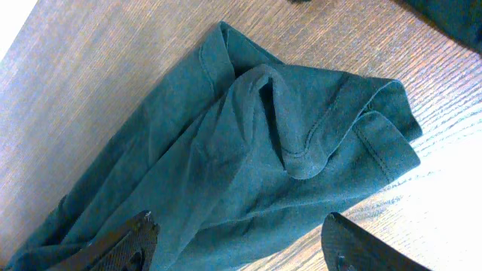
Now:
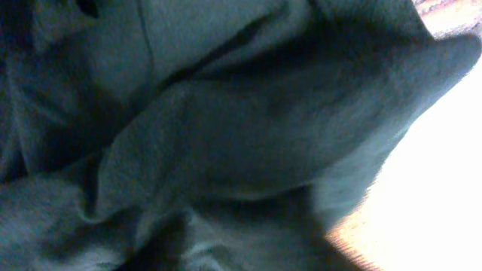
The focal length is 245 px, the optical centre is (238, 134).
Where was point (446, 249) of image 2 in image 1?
out of view
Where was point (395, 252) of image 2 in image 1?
out of view
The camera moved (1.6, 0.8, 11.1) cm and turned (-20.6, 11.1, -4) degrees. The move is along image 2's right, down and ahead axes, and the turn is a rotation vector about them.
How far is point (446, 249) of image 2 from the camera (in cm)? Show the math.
Match in image 1: out of view, so can't triangulate
Depth by eye ≈ 12.4 cm
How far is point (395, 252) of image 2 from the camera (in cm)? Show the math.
Match in image 1: out of view, so can't triangulate
Depth by eye ≈ 12.9 cm
